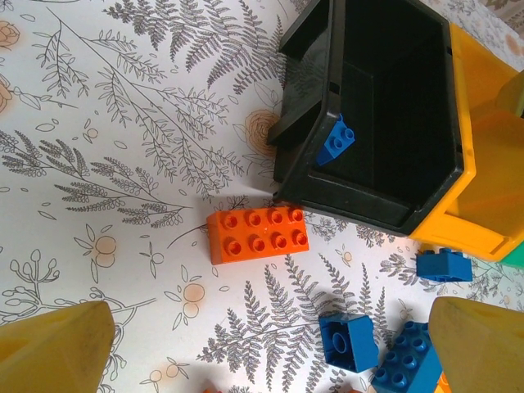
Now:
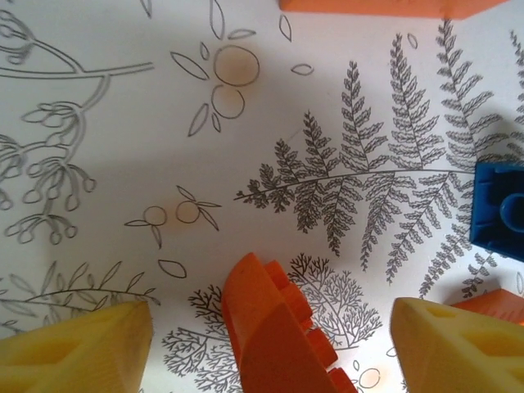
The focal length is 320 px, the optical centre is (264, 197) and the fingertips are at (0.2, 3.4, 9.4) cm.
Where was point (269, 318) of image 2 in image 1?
out of view
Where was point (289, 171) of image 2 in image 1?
[222, 339]
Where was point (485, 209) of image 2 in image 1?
[328, 342]
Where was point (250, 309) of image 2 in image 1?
out of view
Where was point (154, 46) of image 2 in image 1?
[156, 290]
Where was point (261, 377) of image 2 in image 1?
out of view
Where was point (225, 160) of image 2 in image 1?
[190, 339]
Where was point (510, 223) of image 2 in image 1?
[337, 348]
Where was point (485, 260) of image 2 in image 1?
[338, 373]
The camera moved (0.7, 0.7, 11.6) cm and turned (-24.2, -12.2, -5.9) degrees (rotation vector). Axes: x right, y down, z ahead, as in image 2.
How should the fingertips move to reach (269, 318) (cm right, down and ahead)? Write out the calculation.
In image 1: out of view, so can't triangulate
Depth ≈ 7.6 cm
Right of the camera = (x - centre x) × depth / focal length = (269 - 264) × 7.6 / 320 = 0.1 cm
Down from the camera = (y - centre y) × depth / focal length = (318 - 197) × 7.6 / 320 = 2.9 cm
From the fingertips = (right, down, depth) - fingertips = (0.1, 2.9, 7.6) - (0.2, 3.4, 9.4) = (-0.1, -0.5, -1.8) cm
Between the fingers? maybe
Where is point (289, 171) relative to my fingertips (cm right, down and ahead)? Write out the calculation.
In image 1: (222, 339)
Lens distortion: small, but the shift is too small to rely on once the turn is undone
Depth ≈ 9.8 cm
Right of the camera = (x - centre x) × depth / focal length = (289 - 264) × 9.8 / 320 = 0.8 cm
Down from the camera = (y - centre y) × depth / focal length = (171 - 197) × 9.8 / 320 = -0.8 cm
From the fingertips = (right, down, depth) - fingertips = (0.8, -0.8, 9.8) - (0.2, 3.4, 9.4) = (0.6, -4.2, 0.4) cm
Between the fingers? no
